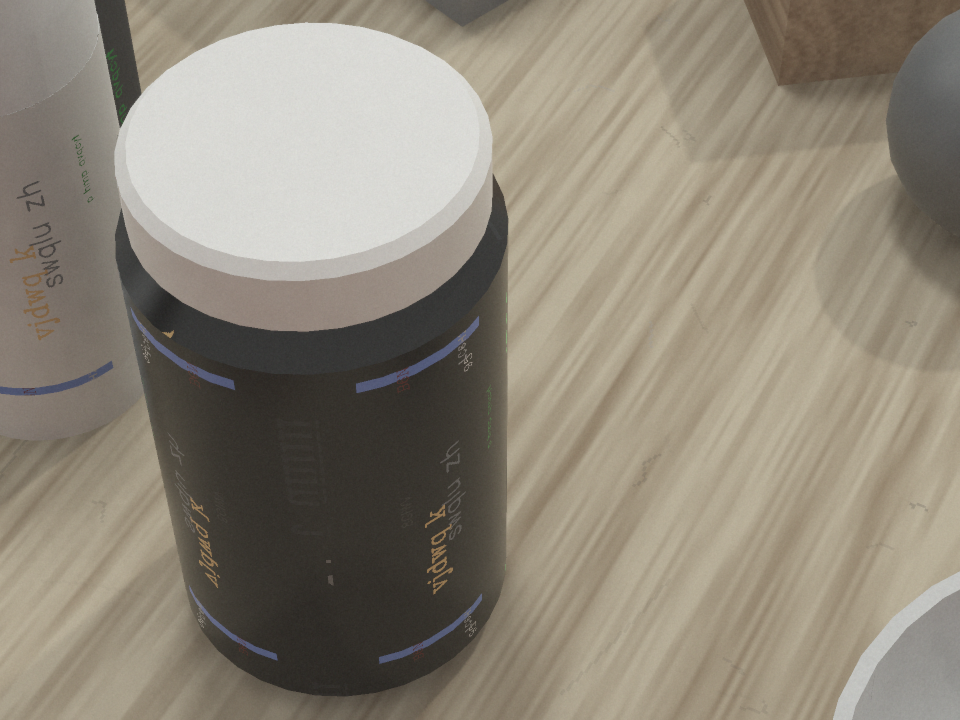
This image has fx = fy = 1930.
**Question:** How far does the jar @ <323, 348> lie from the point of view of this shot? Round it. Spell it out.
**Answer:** Thirty centimetres.

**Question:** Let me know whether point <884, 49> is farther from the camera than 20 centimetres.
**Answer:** Yes.

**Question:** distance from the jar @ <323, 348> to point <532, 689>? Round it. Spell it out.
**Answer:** Eleven centimetres.

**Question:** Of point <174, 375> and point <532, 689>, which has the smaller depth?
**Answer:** Point <174, 375>.

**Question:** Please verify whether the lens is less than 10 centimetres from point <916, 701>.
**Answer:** No.

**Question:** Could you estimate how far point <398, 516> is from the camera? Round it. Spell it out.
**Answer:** Thirty-three centimetres.

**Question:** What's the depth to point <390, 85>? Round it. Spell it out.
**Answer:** Thirty-one centimetres.

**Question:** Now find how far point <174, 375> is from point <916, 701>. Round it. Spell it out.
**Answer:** Fourteen centimetres.

